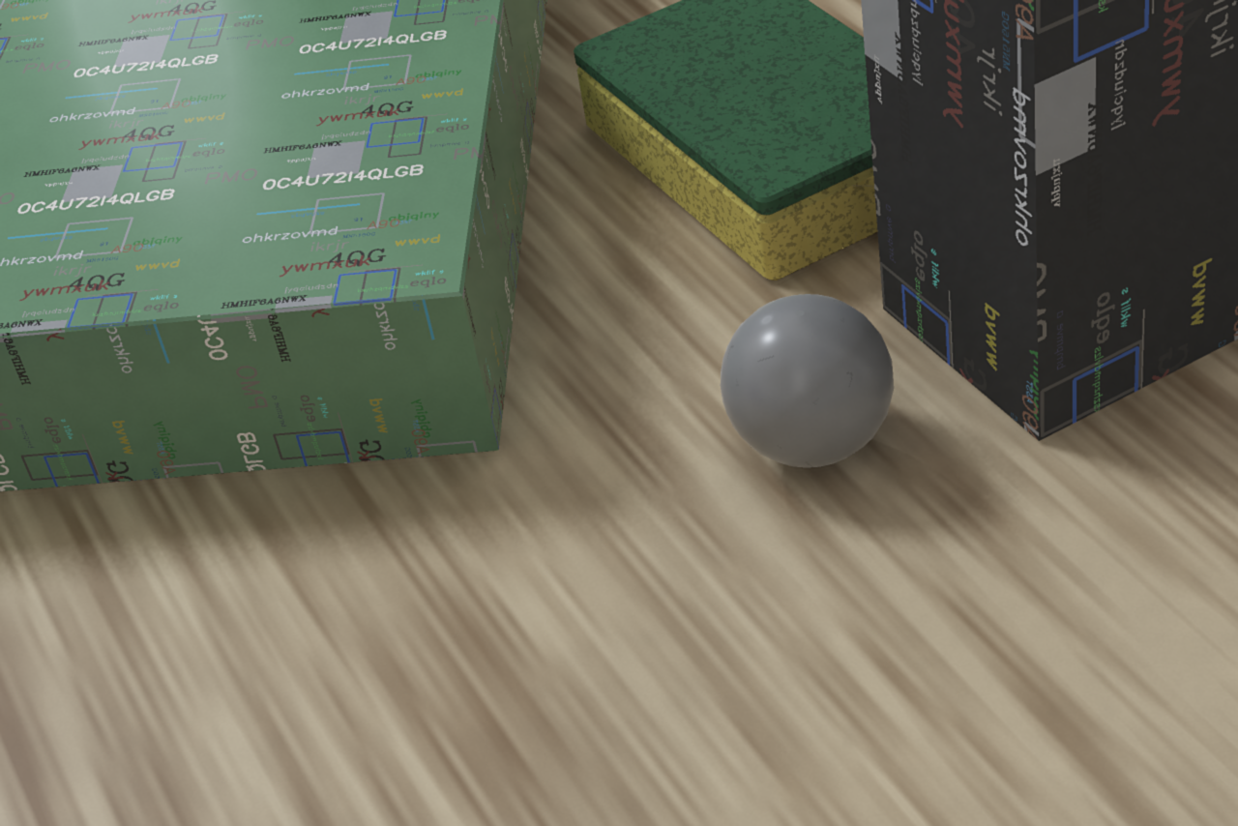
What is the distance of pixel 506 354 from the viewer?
581 millimetres

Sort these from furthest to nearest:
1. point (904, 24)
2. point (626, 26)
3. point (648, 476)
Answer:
point (626, 26) > point (648, 476) > point (904, 24)

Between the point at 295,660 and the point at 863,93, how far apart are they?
0.758 feet

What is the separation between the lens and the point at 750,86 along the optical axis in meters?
0.618

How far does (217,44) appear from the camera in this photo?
2.071 ft

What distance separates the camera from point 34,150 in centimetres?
60.0

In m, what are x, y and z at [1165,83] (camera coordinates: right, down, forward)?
(0.124, -0.075, 0.484)

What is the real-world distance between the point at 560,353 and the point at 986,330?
0.120 metres

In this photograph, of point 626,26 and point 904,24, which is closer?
point 904,24

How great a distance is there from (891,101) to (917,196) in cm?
2.6

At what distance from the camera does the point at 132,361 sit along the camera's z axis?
1.771 ft

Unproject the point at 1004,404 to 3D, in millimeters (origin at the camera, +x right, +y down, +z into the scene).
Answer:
(97, -2, 539)

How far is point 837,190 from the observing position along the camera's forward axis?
58.6 cm

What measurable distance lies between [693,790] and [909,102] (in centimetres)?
17.4

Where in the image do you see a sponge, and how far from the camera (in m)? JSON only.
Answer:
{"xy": [743, 122], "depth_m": 0.604}

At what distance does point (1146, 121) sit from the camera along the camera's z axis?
48.7cm

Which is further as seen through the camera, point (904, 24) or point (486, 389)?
point (486, 389)

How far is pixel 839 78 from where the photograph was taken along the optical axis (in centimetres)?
61.4
